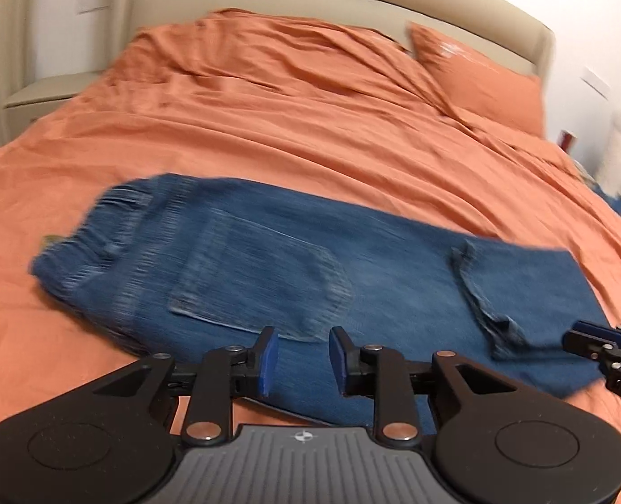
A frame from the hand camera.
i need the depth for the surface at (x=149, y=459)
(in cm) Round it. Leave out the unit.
5
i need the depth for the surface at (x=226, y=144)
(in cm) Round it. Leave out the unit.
45
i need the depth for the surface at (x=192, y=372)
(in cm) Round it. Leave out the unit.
9
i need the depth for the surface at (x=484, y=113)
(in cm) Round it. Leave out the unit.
104
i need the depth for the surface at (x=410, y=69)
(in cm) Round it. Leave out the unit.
89
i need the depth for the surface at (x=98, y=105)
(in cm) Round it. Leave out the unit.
56
